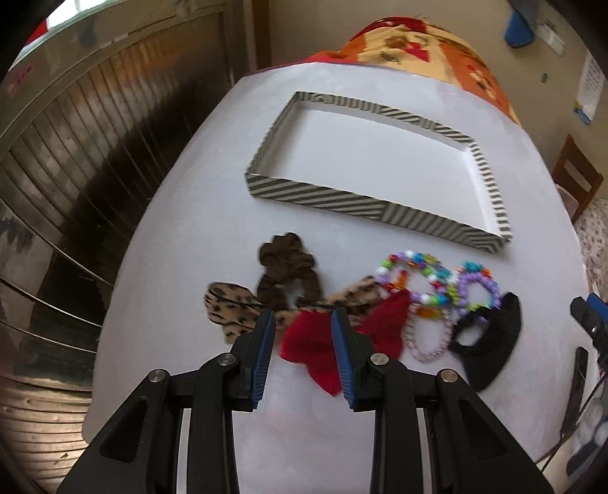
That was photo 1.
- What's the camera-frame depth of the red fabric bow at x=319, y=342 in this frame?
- Approximately 16.4 centimeters.
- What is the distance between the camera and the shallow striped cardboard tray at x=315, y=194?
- The depth is 23.3 centimeters.
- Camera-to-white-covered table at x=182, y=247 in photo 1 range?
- 23.0 centimeters.
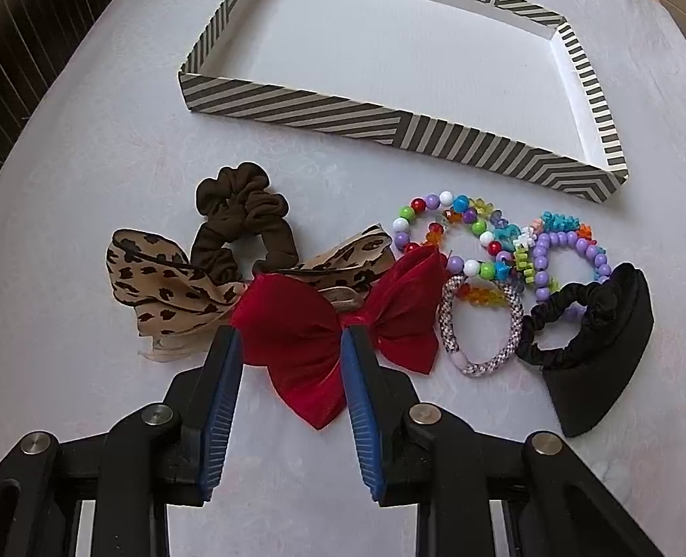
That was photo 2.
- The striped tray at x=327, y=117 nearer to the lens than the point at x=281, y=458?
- no
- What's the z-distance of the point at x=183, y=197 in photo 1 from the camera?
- Maybe 26.0 centimeters.
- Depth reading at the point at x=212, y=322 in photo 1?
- Somewhere near 17.9 centimeters.
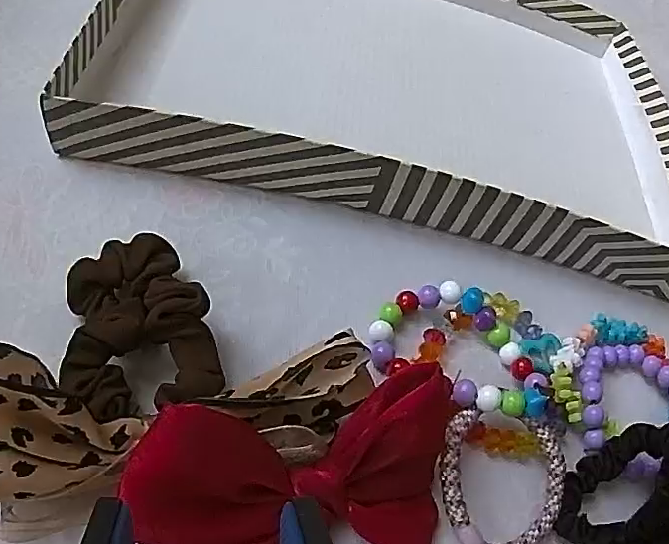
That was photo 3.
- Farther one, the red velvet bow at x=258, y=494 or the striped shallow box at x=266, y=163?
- Farther: the striped shallow box
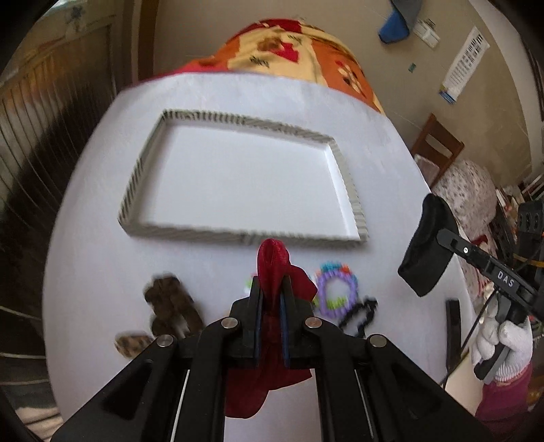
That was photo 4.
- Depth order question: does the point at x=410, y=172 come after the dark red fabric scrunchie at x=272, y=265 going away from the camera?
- yes
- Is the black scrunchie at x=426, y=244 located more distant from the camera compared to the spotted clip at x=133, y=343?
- yes
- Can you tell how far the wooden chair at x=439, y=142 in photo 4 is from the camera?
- Estimated at 81.3 centimeters.
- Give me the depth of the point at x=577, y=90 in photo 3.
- Its depth is about 38.2 centimeters.
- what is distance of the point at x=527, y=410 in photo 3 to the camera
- It's about 21.3 centimeters away.
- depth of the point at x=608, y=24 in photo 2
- Maybe 38.2 centimeters.
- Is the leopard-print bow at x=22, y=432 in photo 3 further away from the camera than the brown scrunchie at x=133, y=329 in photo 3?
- no
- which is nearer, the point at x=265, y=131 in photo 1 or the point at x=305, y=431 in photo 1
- Closer: the point at x=305, y=431 in photo 1
